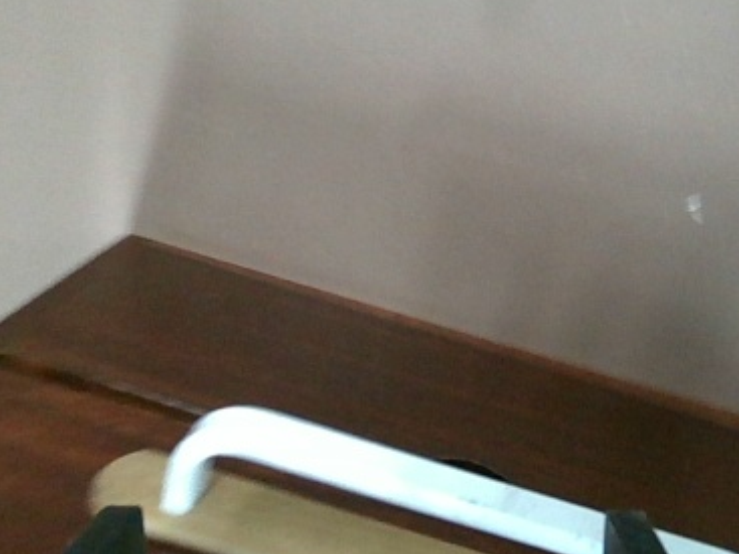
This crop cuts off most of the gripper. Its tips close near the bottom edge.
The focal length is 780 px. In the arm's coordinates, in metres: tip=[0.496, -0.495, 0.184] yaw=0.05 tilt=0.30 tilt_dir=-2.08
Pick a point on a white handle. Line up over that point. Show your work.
White handle: at (458, 500)
Going straight down, the gripper lands at: (469, 253)
Offset right in the picture ≈ 0.013 m
Offset up in the picture ≈ -0.012 m
Picture right, in the arm's axes = (cos(yaw), sin(yaw)) = (cos(0.05), sin(0.05)) = (0.999, 0.050)
Picture up, in the arm's axes = (-sin(yaw), cos(yaw)) = (-0.050, 0.999)
Move = offset right × picture right + offset up × picture up = 0.013 × (0.999, 0.050) + (-0.012) × (-0.050, 0.999) = (0.014, -0.011) m
Target = tip + move = (0.496, -0.495) + (0.014, -0.011) = (0.510, -0.506) m
Length of the move = √(0.014² + (-0.011)²) = 0.018 m
Lined up before moving (within 0.02 m)? 0.018 < 0.02, so yes
